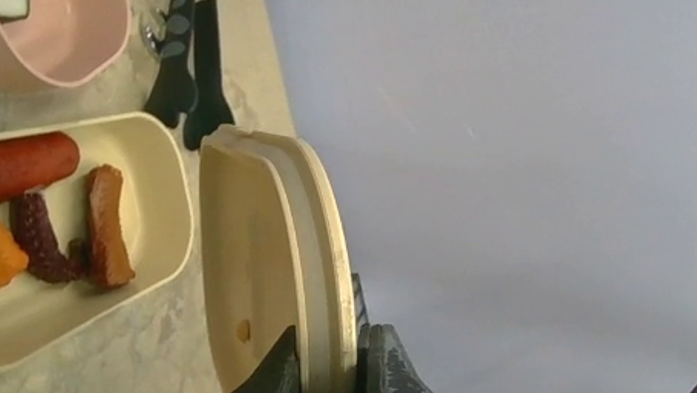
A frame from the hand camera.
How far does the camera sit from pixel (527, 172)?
69 cm.
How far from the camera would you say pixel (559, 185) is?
68 cm.
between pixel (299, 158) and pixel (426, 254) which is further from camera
Pixel (426, 254).
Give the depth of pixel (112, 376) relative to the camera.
41 cm.
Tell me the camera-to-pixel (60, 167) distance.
35 cm.
